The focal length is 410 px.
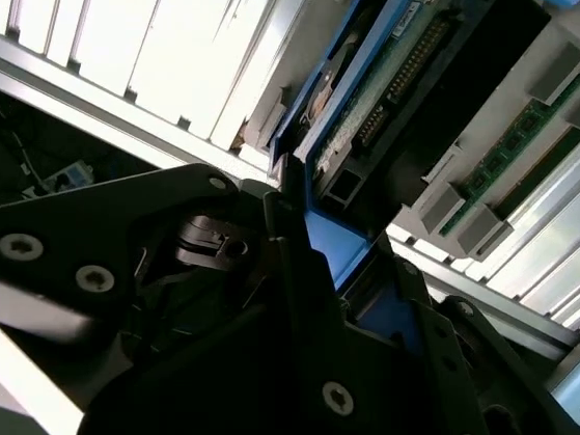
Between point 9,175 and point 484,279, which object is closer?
point 484,279

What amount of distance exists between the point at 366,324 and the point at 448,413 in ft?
0.160

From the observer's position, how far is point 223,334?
76 mm

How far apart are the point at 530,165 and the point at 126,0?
0.294 m

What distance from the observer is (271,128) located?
10.84 inches

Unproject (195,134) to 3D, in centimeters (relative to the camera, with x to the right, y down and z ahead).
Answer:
(-6.8, -6.0, 29.8)

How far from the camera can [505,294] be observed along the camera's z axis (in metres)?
0.362

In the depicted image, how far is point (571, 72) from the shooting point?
242 millimetres

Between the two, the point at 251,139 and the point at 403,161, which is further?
the point at 251,139

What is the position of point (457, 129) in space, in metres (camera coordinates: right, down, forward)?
(0.044, -0.023, 0.108)

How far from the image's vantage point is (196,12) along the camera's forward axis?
10.21 inches

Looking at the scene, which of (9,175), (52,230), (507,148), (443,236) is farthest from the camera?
(9,175)

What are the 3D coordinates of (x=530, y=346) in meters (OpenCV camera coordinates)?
(0.233, 0.124, 0.390)

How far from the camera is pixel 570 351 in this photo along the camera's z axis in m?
0.397

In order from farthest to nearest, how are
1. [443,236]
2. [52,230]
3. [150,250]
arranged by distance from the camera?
[443,236] → [150,250] → [52,230]

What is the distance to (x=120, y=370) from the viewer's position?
0.067 m

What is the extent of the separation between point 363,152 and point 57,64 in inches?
9.87

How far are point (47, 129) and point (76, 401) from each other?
1314 mm

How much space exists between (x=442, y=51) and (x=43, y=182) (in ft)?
4.528

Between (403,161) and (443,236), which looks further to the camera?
(443,236)

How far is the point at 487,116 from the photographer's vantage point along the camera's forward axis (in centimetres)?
27.9

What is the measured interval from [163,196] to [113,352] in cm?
3.8

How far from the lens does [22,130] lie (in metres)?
1.164
